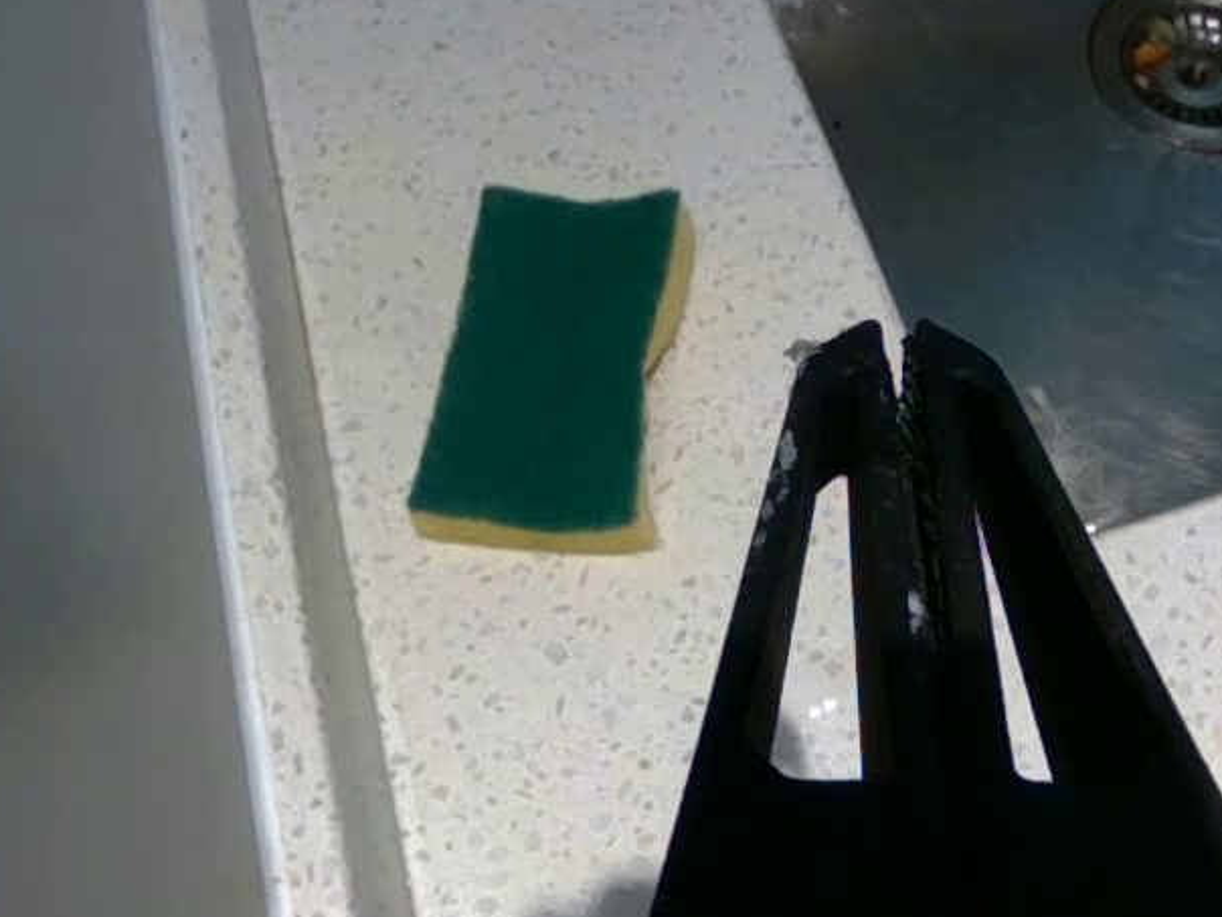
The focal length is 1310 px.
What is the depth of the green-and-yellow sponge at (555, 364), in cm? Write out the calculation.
Real size ≈ 5.9 cm
Endpoints: (448, 350), (651, 378)
Apparent size = √((651 - 448)² + (378 - 350)²) = 205 px
Depth = focal length × real size / apparent size = 1310 × 5.9 / 205 = 37.7 cm
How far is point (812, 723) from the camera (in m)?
0.303
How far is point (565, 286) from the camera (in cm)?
38.3
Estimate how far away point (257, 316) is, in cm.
35.8
